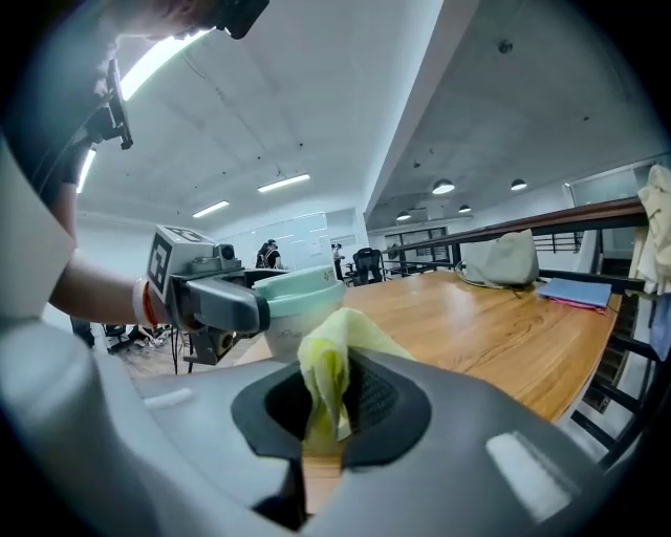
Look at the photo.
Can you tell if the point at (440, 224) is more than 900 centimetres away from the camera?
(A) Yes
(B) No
B
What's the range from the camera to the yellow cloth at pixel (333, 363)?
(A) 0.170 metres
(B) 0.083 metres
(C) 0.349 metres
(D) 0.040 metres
B
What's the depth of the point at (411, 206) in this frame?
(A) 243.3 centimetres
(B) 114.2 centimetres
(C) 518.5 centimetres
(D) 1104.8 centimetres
C
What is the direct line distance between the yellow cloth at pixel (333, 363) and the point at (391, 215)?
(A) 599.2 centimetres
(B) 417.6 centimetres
A
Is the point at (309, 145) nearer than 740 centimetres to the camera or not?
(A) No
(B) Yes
B
